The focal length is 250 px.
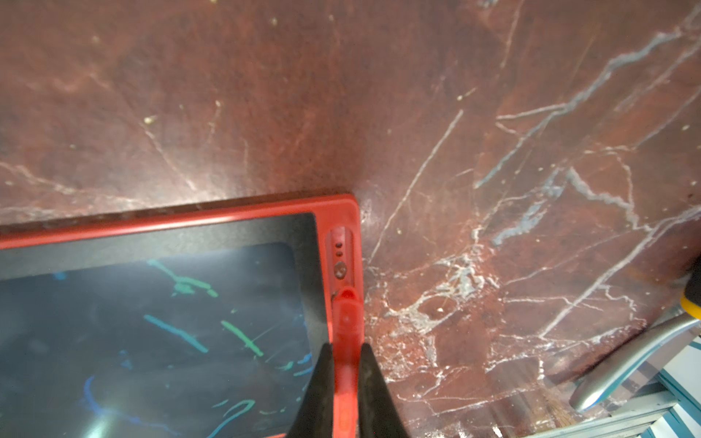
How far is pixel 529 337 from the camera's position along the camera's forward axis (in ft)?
0.495

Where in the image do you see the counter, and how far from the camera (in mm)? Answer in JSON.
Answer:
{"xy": [228, 113], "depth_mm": 67}

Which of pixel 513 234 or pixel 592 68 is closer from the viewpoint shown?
pixel 592 68

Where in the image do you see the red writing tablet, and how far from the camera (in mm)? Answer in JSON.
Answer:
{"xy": [182, 221], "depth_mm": 76}

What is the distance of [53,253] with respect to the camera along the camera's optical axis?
74 mm

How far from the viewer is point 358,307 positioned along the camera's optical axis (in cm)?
9.5

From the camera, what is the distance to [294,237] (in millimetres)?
85

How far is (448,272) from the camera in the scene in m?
0.112

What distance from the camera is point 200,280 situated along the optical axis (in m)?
0.087

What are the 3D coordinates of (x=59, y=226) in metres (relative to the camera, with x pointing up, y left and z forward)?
(-0.003, 0.085, 0.073)

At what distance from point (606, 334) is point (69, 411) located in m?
0.304

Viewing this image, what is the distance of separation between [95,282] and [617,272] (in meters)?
0.238

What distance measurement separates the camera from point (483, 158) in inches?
3.43

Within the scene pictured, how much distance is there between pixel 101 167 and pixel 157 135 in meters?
0.018

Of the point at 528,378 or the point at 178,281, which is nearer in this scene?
the point at 178,281

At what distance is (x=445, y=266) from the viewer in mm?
110

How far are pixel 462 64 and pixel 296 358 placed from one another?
0.128 m

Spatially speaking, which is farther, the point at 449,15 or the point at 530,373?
the point at 530,373

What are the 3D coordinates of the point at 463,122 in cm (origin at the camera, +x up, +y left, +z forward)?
(2.8, -3.8, 8.0)
